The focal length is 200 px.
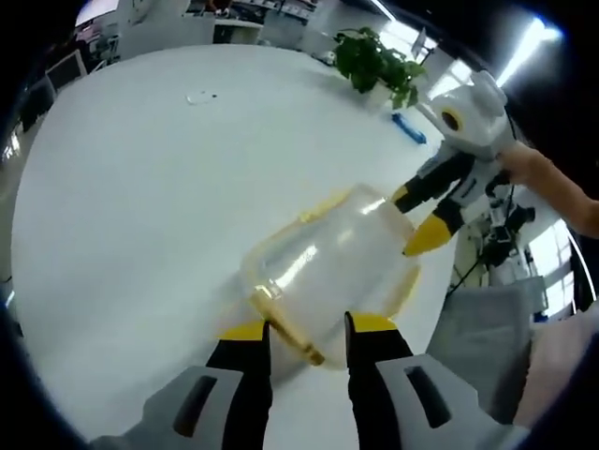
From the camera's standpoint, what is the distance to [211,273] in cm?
17.0

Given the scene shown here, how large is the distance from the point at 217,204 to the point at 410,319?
29.6cm

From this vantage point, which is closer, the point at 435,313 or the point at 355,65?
the point at 435,313

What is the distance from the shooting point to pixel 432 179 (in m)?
0.190

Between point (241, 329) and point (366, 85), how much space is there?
755 mm

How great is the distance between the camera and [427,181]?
0.194 m

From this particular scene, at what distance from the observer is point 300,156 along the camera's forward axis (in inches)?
12.07

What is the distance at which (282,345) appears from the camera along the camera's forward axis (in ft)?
0.533

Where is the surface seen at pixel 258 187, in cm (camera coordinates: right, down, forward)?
(-5.9, -4.8, 24.3)

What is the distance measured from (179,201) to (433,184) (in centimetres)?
29.0

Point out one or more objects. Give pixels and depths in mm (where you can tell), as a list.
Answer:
- white table (123,206)
- small clear scrap (200,97)
- yellow latch (286,323)
- clear plastic food container (328,262)
- potted plant (374,61): 450 mm

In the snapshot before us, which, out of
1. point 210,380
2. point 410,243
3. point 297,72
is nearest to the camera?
point 210,380

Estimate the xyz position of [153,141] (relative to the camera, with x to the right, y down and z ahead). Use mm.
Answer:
(-222, -123, 209)

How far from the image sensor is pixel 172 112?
248 millimetres

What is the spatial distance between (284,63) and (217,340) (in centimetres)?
87.5

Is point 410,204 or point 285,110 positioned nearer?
point 410,204

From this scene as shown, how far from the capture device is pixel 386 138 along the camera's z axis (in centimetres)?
51.6

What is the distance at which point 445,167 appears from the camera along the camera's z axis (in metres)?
0.177
